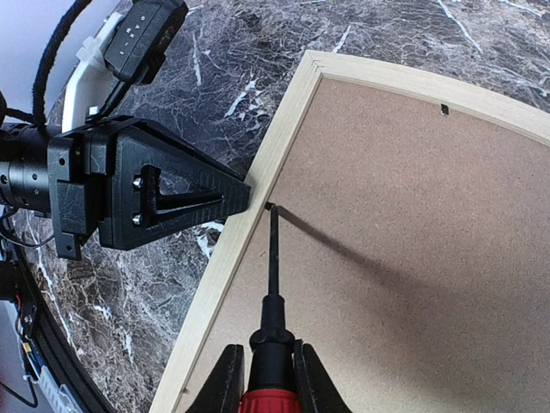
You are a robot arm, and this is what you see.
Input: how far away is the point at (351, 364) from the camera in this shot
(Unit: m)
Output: 0.146 m
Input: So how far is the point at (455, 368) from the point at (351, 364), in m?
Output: 0.060 m
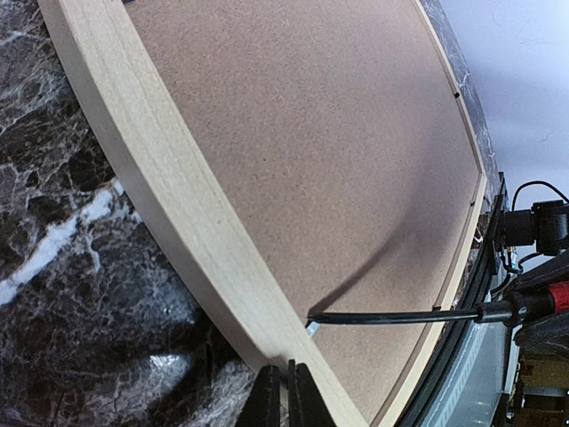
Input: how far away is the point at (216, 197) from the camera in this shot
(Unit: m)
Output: 0.083 m
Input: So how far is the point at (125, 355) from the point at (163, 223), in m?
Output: 0.047 m
